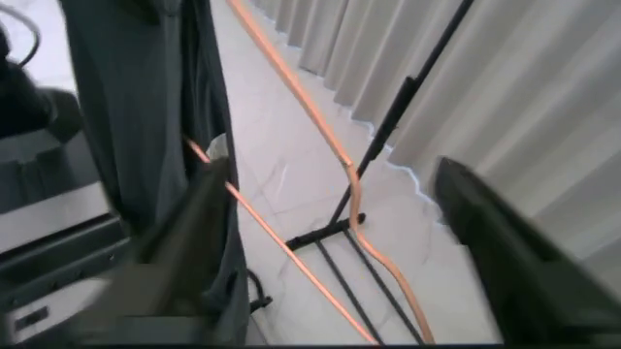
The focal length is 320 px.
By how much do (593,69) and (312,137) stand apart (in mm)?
1140

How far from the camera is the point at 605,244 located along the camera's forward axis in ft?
3.254

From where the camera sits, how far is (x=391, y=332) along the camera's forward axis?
1.105m

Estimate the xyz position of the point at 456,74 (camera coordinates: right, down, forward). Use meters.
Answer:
(0.631, -0.430, 1.326)

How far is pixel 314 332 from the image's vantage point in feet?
3.415

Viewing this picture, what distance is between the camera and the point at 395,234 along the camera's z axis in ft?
4.612

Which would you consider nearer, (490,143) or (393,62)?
(490,143)

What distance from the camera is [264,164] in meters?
1.476

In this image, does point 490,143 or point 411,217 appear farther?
point 411,217

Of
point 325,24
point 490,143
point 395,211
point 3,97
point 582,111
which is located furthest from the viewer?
point 325,24

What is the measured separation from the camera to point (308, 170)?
4.994 feet

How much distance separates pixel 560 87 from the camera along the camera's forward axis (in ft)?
3.353

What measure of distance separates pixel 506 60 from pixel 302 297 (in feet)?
3.768

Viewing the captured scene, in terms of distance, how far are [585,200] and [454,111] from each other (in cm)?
59.9

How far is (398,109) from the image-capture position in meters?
0.852

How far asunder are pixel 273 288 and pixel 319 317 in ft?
0.623

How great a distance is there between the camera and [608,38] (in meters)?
0.895

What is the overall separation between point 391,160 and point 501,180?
1.842 feet

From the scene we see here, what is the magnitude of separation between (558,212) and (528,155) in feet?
0.750

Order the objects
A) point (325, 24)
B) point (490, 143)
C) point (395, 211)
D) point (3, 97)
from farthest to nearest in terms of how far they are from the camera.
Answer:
point (325, 24) → point (395, 211) → point (490, 143) → point (3, 97)

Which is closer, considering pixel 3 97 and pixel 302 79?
pixel 3 97

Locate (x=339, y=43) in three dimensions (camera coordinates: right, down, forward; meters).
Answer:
(0.176, -0.774, 1.829)

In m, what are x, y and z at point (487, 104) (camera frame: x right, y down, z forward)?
(0.714, -0.282, 1.237)
